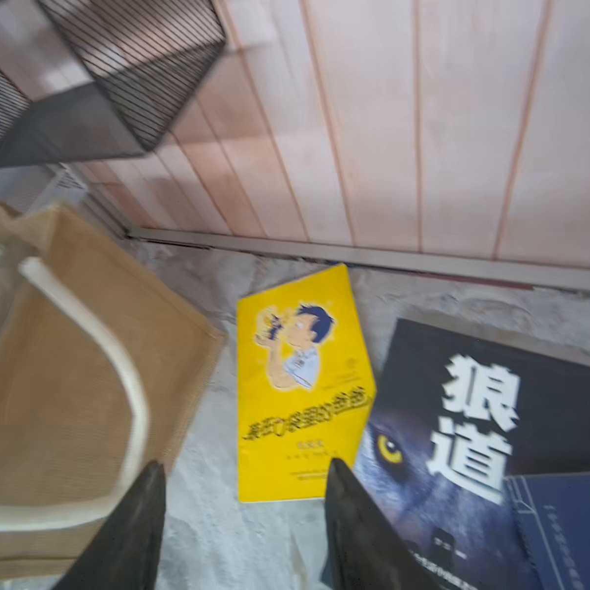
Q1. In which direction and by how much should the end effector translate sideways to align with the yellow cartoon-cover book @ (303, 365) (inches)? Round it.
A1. About 2in right, I think.

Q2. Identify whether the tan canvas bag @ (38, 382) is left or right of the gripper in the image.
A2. Left for the tan canvas bag @ (38, 382).

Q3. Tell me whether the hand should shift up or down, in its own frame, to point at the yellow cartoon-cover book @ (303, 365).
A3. Move down.

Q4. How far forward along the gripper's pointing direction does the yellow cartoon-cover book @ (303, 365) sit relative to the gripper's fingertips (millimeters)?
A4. Roughly 222mm.

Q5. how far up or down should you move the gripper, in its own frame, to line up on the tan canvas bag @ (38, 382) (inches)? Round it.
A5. You'd move 3in down.

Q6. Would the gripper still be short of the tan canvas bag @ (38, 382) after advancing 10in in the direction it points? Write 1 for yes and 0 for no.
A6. 0

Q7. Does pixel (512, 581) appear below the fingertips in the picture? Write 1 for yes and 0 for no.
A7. 1.

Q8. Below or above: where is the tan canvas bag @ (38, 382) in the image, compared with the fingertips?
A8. The tan canvas bag @ (38, 382) appears above the fingertips in the image.

